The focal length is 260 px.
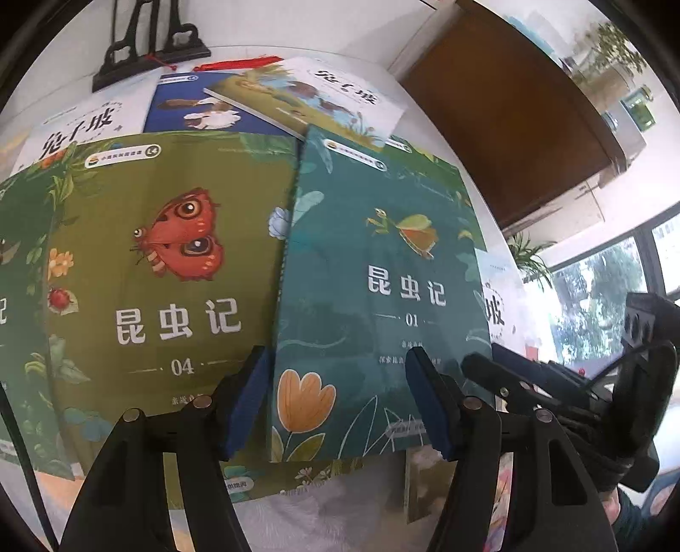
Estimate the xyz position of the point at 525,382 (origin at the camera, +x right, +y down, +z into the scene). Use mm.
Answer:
(106, 56, 110)

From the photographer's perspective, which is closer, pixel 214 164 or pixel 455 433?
pixel 455 433

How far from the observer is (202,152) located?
126mm

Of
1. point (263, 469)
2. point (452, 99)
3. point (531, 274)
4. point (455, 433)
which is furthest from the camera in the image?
point (531, 274)

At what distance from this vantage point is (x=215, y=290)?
0.379 feet

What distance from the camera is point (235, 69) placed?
7.53 inches

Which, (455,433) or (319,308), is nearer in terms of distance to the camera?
(455,433)

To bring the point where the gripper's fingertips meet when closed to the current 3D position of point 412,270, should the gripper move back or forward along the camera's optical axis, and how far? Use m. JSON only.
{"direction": "forward", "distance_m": 0.037}

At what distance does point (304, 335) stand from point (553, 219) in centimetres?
157.9

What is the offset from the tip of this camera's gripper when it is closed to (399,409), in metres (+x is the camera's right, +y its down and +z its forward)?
(0.035, 0.036, 0.000)

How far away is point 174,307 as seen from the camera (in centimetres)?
10.5

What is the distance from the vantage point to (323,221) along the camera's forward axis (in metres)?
0.150

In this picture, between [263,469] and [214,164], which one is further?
[214,164]

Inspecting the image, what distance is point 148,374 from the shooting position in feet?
0.301

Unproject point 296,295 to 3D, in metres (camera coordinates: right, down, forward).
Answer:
(-0.020, 0.007, 0.128)

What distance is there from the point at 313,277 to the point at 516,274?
0.298m

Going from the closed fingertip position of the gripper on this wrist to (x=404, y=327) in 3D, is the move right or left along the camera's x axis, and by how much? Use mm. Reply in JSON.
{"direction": "right", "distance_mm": 40}

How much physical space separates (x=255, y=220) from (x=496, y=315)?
0.228 m

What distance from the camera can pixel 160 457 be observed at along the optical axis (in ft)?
0.180

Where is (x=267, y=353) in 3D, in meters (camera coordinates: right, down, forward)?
(-0.031, 0.032, 0.109)

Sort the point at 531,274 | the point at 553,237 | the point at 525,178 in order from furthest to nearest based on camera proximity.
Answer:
the point at 531,274
the point at 553,237
the point at 525,178

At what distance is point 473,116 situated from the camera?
1.043 ft

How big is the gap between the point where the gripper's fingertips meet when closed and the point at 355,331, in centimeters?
1.4

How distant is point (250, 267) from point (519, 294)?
1.045ft

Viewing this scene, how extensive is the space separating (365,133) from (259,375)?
0.739 ft

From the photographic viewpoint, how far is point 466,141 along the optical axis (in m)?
0.347

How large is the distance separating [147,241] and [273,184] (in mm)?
78
